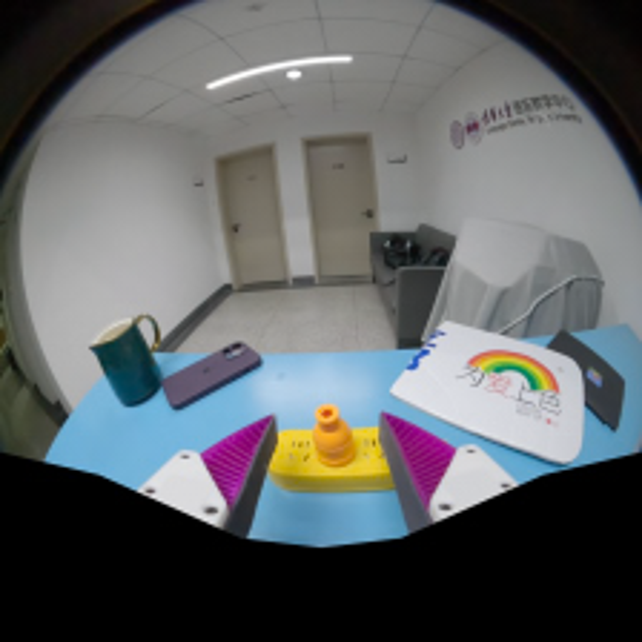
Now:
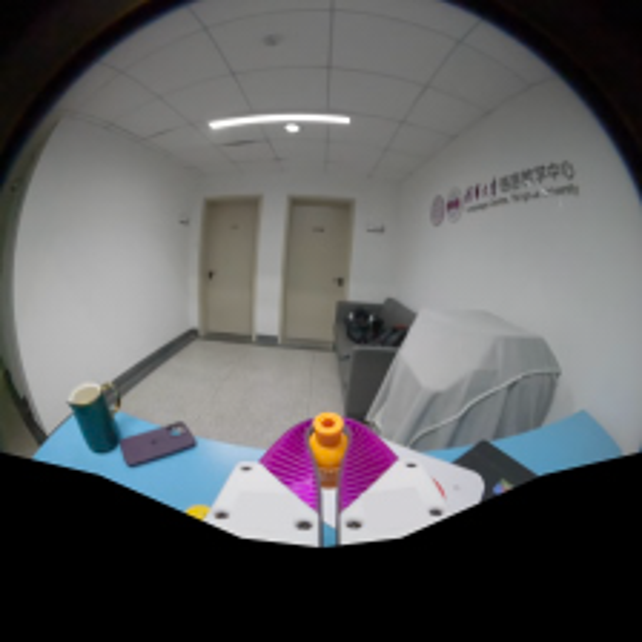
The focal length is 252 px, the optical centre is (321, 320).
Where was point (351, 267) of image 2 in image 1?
[378, 199]
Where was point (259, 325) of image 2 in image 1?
[293, 267]
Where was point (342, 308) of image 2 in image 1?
[376, 238]
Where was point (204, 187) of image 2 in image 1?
[213, 147]
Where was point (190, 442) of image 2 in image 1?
[255, 360]
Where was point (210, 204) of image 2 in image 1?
[222, 162]
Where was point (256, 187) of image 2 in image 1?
[267, 136]
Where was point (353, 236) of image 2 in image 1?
[376, 167]
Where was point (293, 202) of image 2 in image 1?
[308, 144]
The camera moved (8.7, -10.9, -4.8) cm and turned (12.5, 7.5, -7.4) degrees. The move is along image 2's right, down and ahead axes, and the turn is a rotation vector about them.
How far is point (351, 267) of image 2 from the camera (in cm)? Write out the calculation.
Match in image 1: (378, 199)
Lens distortion: too large to triangulate
Estimated depth ~ 334.9 cm
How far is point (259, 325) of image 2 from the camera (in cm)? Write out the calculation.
Match in image 1: (293, 267)
Lens distortion: small
Without the rotation = (293, 267) rotated by (-12.5, -7.5, 7.4) degrees = (264, 317)
Disparity in y = 317 - 325 = -8 px, too small to triangulate
Estimated depth ~ 349.6 cm
